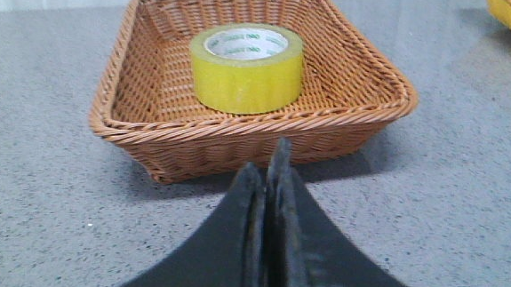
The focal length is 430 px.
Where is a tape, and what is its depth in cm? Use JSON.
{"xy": [246, 63], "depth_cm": 38.2}
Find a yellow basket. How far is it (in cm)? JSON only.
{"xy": [507, 11], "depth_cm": 56.1}
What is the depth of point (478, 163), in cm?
36.2
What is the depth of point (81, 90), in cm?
48.2
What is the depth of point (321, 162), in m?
0.36
